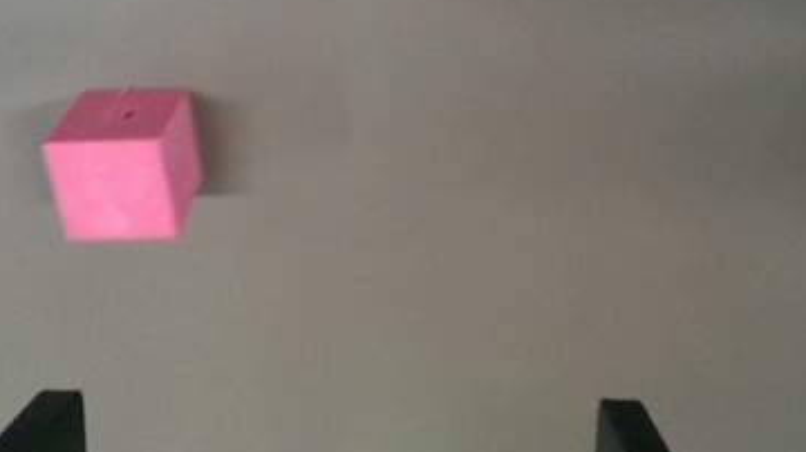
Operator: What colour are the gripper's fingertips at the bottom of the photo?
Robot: Black
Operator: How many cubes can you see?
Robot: There is one cube.
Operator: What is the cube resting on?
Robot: A plain grey surface
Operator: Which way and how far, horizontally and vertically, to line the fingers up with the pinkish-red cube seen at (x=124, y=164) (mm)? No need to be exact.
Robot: left by 128 mm and up by 15 mm
